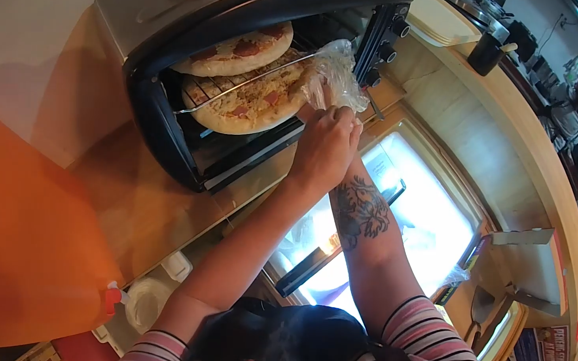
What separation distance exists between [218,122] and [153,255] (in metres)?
0.281

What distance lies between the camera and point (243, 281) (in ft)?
0.914

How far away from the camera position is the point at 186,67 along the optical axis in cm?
30.2

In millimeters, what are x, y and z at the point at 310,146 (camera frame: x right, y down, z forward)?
(25, -38, 277)

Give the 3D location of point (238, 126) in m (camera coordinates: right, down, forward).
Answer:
(-0.072, -0.079, 0.342)

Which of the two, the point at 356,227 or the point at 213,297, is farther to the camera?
the point at 356,227

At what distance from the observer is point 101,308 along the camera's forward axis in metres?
0.269

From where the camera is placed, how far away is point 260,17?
0.594ft

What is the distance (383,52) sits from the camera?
404 mm

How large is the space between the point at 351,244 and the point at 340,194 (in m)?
0.067

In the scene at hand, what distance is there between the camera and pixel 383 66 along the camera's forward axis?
663 mm

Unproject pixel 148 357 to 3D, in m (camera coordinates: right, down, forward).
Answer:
(-0.131, 0.169, 0.159)

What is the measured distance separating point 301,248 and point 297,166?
36.5 centimetres

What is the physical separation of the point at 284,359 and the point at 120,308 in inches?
25.41

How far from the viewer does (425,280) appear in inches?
28.09

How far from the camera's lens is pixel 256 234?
10.62 inches

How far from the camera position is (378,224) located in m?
0.291

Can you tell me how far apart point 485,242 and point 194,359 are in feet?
2.388

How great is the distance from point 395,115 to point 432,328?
2.079ft
